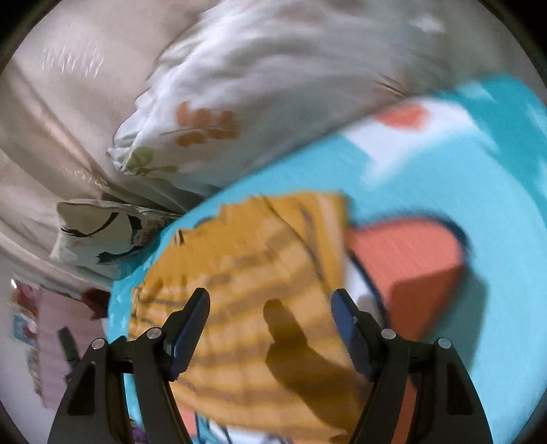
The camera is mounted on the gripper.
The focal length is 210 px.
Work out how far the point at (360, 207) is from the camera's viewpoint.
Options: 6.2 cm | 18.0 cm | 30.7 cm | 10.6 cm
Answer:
18.0 cm
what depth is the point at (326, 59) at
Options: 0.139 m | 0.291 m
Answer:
0.139 m
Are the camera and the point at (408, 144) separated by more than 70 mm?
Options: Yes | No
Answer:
Yes
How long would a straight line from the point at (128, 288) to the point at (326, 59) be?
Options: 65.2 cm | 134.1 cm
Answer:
65.2 cm
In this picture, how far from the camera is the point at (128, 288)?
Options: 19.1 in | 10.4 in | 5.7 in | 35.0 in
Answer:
19.1 in
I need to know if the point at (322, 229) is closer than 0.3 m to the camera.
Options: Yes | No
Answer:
Yes
